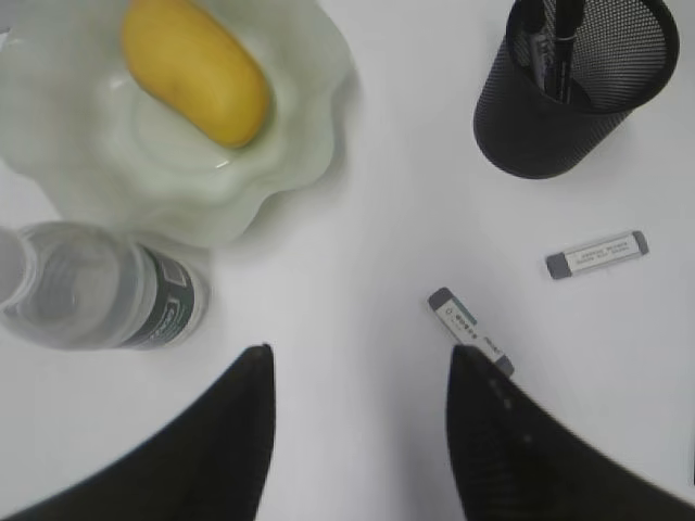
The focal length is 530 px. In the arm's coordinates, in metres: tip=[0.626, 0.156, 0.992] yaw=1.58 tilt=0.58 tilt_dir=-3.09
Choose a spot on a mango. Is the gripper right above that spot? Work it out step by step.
Mango: at (185, 59)
Going straight down, the gripper lands at: (362, 364)
Offset right in the picture ≈ -0.106 m
Offset up in the picture ≈ 0.178 m
Picture right, in the arm's axes = (cos(yaw), sin(yaw)) = (cos(1.58), sin(1.58)) = (-0.009, 1.000)
Picture up, in the arm's axes = (-sin(yaw), cos(yaw)) = (-1.000, -0.009)
Move = offset right · picture right + offset up · picture up = -0.106 · (-0.009, 1.000) + 0.178 · (-1.000, -0.009) = (-0.177, -0.108) m
New position = tip + move = (0.626, 0.156) + (-0.177, -0.108) = (0.449, 0.048) m
Distance to move = √((-0.177)² + (-0.108)²) = 0.207 m
Lined up (within 0.02 m)? 0.207 ≥ 0.02, so no
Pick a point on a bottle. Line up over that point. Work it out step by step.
Bottle: at (80, 287)
Going straight down, the gripper lands at: (362, 364)
Offset right in the picture ≈ -0.117 m
Offset up in the picture ≈ 0.033 m
Picture right, in the arm's axes = (cos(yaw), sin(yaw)) = (cos(1.58), sin(1.58)) = (-0.009, 1.000)
Picture up, in the arm's axes = (-sin(yaw), cos(yaw)) = (-1.000, -0.009)
Move = offset right · picture right + offset up · picture up = -0.117 · (-0.009, 1.000) + 0.033 · (-1.000, -0.009) = (-0.032, -0.117) m
New position = tip + move = (0.626, 0.156) + (-0.032, -0.117) = (0.594, 0.039) m
Distance to move = √((-0.032)² + (-0.117)²) = 0.121 m
Lined up before moving (within 0.02 m)? 0.121 ≥ 0.02, so no
